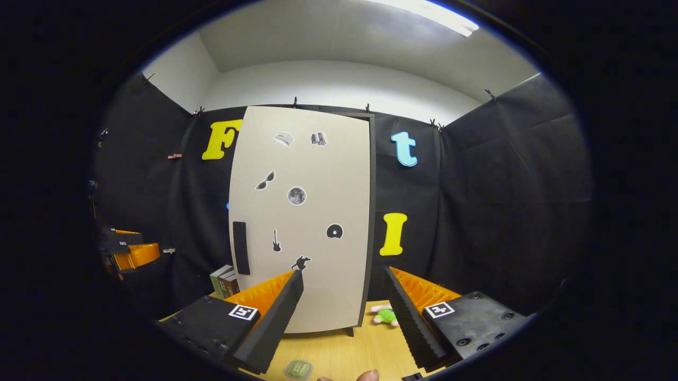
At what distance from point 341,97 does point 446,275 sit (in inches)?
64.83

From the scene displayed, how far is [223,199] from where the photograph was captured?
0.778 m

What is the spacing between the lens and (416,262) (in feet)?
3.418

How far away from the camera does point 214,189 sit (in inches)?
30.01

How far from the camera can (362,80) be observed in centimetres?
115.0

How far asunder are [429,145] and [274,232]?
126.3cm

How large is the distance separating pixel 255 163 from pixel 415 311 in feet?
1.413

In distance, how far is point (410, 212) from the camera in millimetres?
1052

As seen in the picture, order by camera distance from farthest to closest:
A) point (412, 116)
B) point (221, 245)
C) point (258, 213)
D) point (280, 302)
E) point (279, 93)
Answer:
point (412, 116) → point (279, 93) → point (221, 245) → point (258, 213) → point (280, 302)

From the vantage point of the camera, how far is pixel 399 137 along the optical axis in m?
1.071

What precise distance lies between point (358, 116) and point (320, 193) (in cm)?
29.4

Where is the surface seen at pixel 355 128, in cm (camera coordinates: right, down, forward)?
(4.4, -21.4, 45.0)

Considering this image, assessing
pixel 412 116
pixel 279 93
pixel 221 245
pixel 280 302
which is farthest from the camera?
pixel 412 116

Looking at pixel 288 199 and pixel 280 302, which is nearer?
pixel 280 302

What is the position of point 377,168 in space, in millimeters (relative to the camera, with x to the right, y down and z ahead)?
(237, -189, 1024)

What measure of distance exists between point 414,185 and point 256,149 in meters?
0.999

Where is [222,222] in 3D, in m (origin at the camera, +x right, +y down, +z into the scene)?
(-0.644, 0.173, 0.762)

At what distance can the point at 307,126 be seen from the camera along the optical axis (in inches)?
16.32

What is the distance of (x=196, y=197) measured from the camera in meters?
0.712

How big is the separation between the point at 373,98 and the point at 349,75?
35.3 cm

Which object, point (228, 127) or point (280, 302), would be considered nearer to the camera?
point (280, 302)

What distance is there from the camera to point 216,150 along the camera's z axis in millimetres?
791

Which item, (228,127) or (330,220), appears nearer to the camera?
(330,220)
